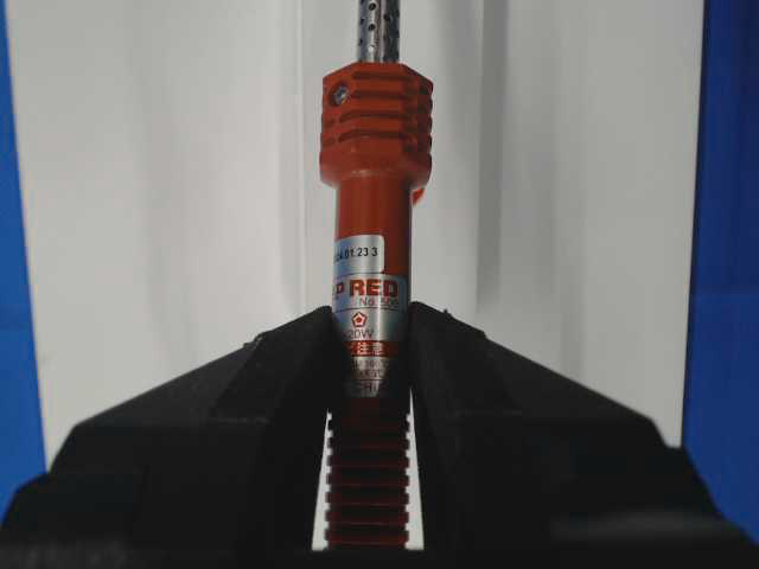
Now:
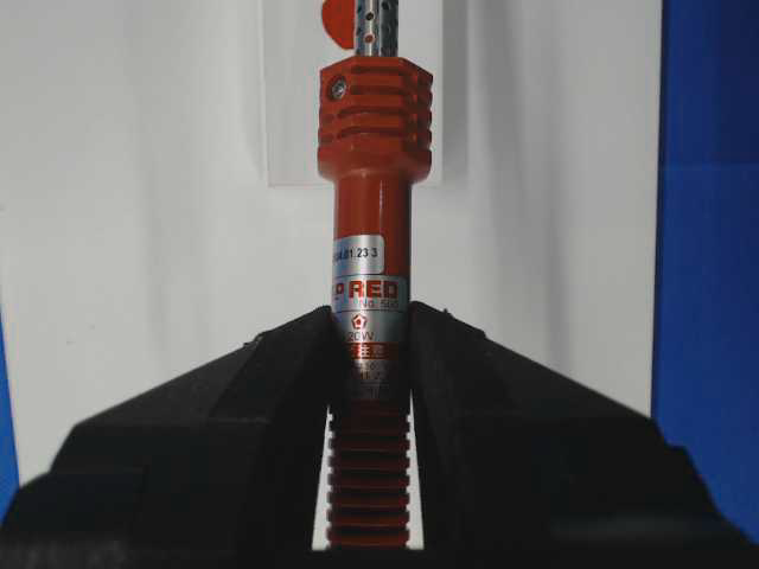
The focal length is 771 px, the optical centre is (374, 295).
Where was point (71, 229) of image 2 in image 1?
[118, 372]
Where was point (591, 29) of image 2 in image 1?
[626, 168]
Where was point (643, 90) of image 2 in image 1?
[676, 225]
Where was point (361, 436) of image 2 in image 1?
moved
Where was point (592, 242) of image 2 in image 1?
[622, 372]
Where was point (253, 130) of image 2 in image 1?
[293, 275]
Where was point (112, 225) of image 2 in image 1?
[156, 368]
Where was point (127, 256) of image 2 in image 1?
hidden
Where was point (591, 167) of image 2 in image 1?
[623, 301]
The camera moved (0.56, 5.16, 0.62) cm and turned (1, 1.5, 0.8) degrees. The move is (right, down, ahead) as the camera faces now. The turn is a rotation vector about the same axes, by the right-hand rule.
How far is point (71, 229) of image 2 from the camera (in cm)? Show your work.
In image 1: (118, 372)
Lens distortion: small
Corrected for the turn = (118, 372) rotated by (-1, -1.5, -0.8) degrees = (96, 390)
Parallax in y = 390 - 229 = 161 px
Pixels from centre = 390 - 295 = 95 px
Depth = (focal length * move down - pixels from centre * move ahead) / parallax = (771 * 5.16 - 95 * 0.62) / 161 = (3978.36 - 58.9) / 161 = 3919.46 / 161 = 24.3 cm
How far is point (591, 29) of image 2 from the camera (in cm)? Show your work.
In image 1: (626, 168)
Lens distortion: small
Corrected for the turn = (626, 168) rotated by (-1, -1.5, -0.8) degrees = (602, 179)
Parallax in y = 179 - 29 = 150 px
Pixels from centre = 179 - 295 = -116 px
Depth = (focal length * move down - pixels from centre * move ahead) / parallax = (771 * 5.16 - (-116) * 0.62) / 150 = (3978.36 - (-71.92)) / 150 = 4050.28 / 150 = 27.0 cm
